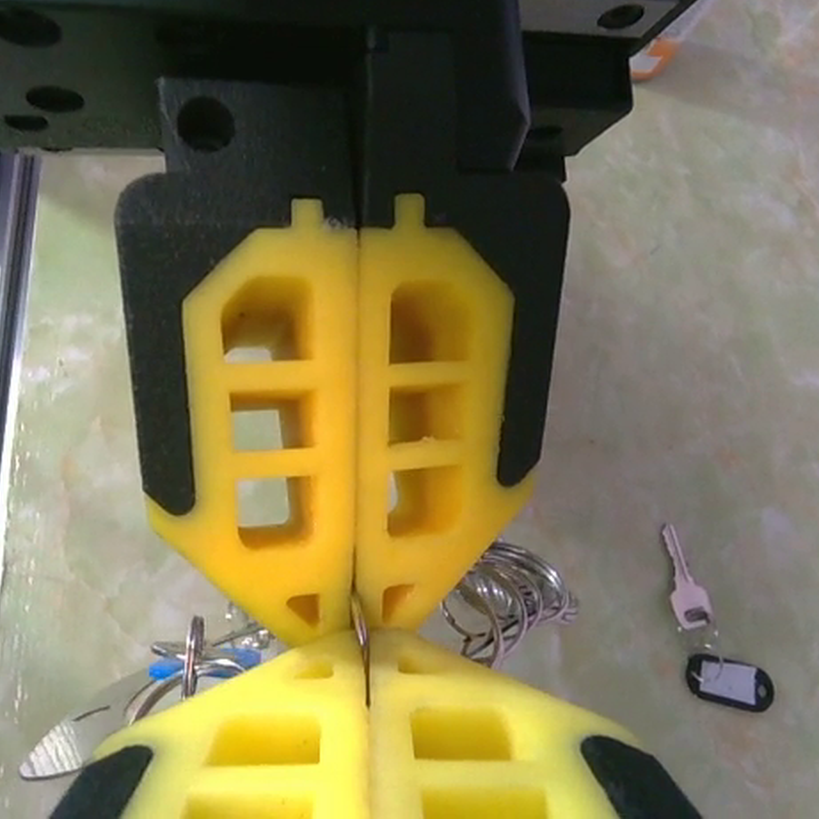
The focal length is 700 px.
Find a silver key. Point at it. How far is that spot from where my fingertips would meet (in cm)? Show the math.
Where the fingertips would meet: pixel (366, 665), depth ≈ 9.3 cm
Silver key: pixel (690, 592), depth ≈ 35.5 cm
Forward = object depth - fingertip depth = 35.5 - 9.3 = 26.2 cm
Right of the fingertips ≈ 17.3 cm
Down from the fingertips ≈ 6.6 cm
Total distance = sqrt(forward^2 + right^2 + down^2) = sqrt(26.2^2 + 17.3^2 + 6.6^2) = 32.1 cm
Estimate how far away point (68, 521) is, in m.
0.314
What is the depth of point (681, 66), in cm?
47.7
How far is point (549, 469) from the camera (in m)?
0.365
